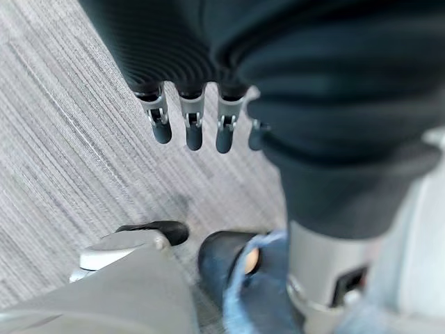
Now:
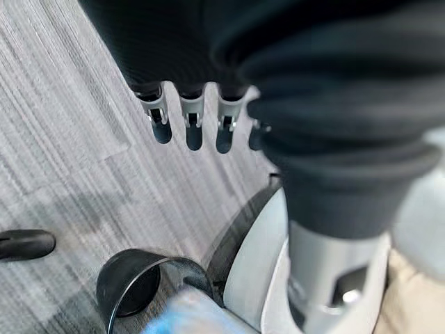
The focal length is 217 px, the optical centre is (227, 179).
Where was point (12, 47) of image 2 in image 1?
[95, 61]
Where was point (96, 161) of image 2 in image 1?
[177, 151]
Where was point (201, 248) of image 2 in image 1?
hidden
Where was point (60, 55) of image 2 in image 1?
hidden
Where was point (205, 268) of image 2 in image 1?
hidden
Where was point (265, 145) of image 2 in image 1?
on the gripper
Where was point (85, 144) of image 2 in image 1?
hidden
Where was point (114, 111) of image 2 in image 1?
hidden
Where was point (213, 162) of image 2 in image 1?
hidden
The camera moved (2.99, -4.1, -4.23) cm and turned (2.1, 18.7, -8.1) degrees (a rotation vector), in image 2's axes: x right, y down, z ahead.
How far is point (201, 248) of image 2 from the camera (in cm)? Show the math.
In image 1: hidden, so can't triangulate
Depth by eye ~ 72.5 cm
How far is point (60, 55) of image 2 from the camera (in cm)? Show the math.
In image 1: hidden, so can't triangulate
Depth by eye ~ 52.9 cm
